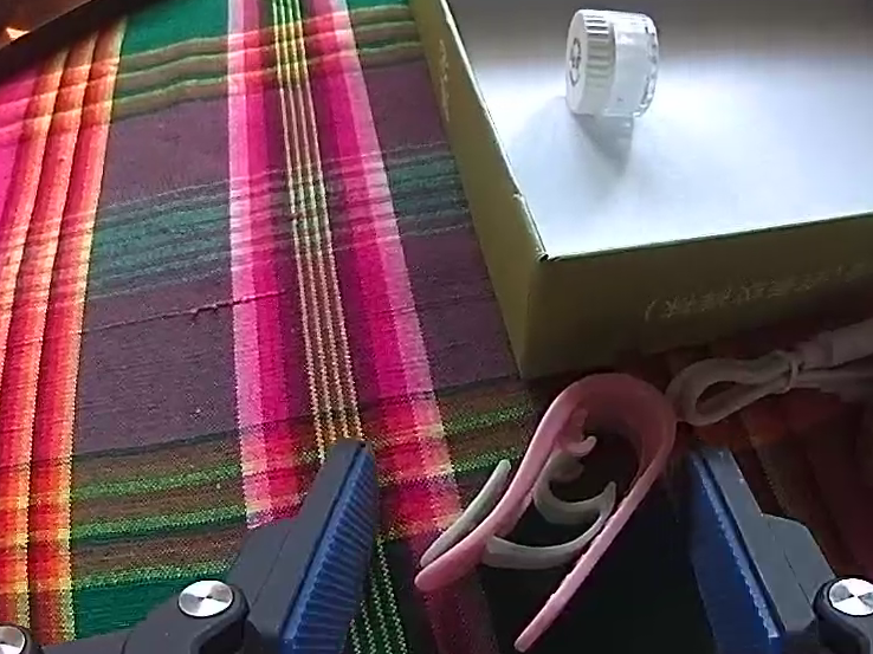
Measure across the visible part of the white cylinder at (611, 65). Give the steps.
Actual span ≈ 2.6 cm
Edges: (609, 116), (614, 12)
Apparent span = sqrt((614 - 609)^2 + (116 - 12)^2) = 104 px
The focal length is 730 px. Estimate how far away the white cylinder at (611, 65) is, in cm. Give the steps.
Depth = focal length * actual span / apparent span = 730 * 2.6 / 104 = 18.2 cm
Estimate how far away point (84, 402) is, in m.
0.129
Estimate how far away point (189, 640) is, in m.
0.067
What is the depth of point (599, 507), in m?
0.123
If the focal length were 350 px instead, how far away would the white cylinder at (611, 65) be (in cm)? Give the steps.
Depth = focal length * actual span / apparent span = 350 * 2.6 / 104 = 8.8 cm
